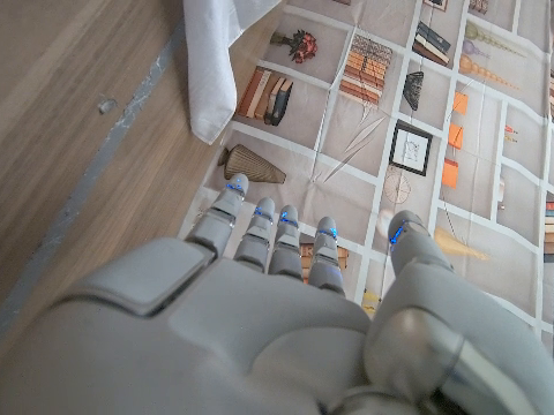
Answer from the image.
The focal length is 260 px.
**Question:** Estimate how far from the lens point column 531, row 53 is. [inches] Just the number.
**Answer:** 27.6

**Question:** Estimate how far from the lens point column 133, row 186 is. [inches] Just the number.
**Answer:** 11.5

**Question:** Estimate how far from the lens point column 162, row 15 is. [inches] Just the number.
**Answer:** 9.6

